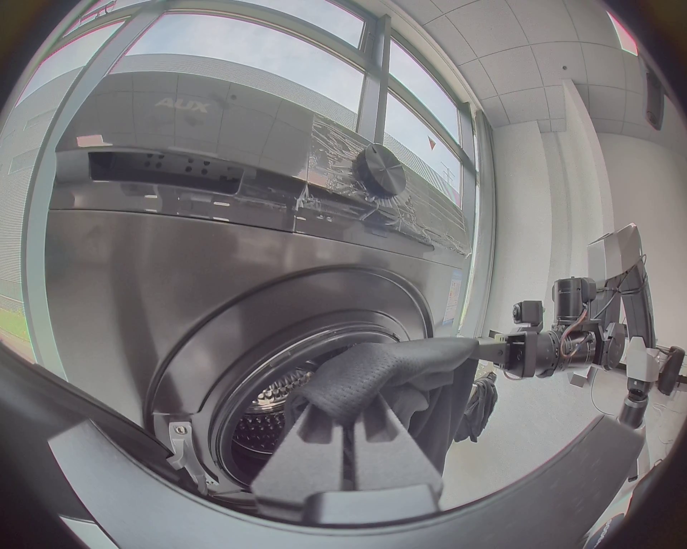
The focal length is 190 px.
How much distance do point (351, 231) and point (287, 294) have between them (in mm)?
81

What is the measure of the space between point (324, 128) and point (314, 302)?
0.541ft

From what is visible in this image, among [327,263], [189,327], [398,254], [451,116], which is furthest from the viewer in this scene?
[451,116]

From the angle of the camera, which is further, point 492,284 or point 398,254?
point 492,284

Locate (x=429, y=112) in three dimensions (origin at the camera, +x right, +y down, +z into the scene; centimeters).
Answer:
(68.2, -126.5, 109.7)

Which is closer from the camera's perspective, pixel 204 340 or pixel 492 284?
pixel 204 340

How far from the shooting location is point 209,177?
0.333ft

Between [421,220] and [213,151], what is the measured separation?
0.761ft

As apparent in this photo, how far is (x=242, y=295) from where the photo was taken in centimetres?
13.0

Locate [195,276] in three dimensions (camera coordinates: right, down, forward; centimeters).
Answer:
(-10.1, 0.2, 10.8)

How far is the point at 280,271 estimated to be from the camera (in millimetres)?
142

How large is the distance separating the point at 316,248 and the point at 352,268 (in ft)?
0.15

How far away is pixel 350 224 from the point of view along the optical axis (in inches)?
6.68

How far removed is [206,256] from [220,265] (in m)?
0.01

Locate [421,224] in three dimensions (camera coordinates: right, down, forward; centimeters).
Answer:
(10.2, -6.3, 22.8)

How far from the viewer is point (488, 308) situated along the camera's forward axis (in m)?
1.79

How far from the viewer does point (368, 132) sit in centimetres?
83.8

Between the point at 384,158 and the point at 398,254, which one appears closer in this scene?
the point at 384,158

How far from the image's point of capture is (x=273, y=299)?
149 mm

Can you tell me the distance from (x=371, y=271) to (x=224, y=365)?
0.553ft

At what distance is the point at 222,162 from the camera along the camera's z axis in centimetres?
9.8

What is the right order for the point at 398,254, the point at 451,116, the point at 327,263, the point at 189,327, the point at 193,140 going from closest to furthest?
1. the point at 193,140
2. the point at 189,327
3. the point at 327,263
4. the point at 398,254
5. the point at 451,116

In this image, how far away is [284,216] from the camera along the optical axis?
0.445 feet
